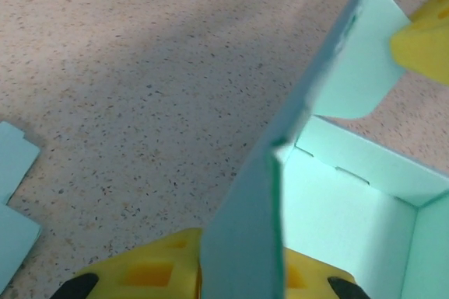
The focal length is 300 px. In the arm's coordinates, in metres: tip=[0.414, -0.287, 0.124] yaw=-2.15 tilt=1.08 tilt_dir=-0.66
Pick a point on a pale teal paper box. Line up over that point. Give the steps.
Pale teal paper box: at (320, 191)
Where the gripper would land: (185, 290)
Gap right in the picture ≈ 0.097 m
Gap up in the picture ≈ 0.068 m
Picture right, in the arm's axes = (cos(yaw), sin(yaw)) = (cos(-2.15), sin(-2.15)) = (-0.547, -0.837)
Picture up, in the arm's axes = (-sin(yaw), cos(yaw)) = (0.837, -0.547)
Move = gap right × picture right + gap up × picture up = 0.097 × (-0.547, -0.837) + 0.068 × (0.837, -0.547) = (0.004, -0.118) m
Goal = tip + move = (0.414, -0.287) + (0.004, -0.118) = (0.418, -0.405) m
Distance to move = √(0.004² + (-0.118)²) = 0.118 m
Lined up already (within 0.02 m)? 0.118 ≥ 0.02, so no
